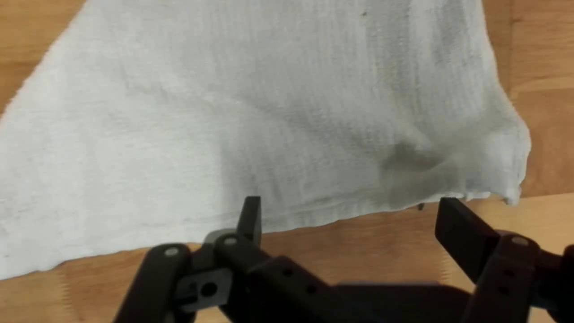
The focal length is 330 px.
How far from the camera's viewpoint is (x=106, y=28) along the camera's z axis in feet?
0.621

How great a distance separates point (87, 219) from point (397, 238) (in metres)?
0.212

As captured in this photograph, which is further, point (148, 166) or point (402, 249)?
point (402, 249)

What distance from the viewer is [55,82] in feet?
0.621

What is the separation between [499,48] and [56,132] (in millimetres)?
282

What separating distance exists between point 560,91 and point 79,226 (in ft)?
1.088

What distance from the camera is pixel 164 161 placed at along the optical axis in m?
0.210

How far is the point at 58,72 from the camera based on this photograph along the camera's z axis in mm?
188

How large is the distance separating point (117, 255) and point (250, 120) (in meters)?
0.130

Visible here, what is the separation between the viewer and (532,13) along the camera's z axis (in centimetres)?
21.2

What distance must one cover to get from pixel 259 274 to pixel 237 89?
0.140 metres

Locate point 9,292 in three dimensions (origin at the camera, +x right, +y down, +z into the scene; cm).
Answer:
(-19.0, 8.8, 22.3)

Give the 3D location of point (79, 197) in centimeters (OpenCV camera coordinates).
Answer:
(-13.3, 2.1, 20.9)

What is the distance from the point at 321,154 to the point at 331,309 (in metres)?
0.148

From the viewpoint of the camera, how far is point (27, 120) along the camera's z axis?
19.3cm

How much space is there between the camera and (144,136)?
0.205 m

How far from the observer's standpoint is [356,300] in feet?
0.283

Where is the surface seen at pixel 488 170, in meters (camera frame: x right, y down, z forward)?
(0.126, 0.005, 0.208)

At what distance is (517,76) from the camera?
21.8cm
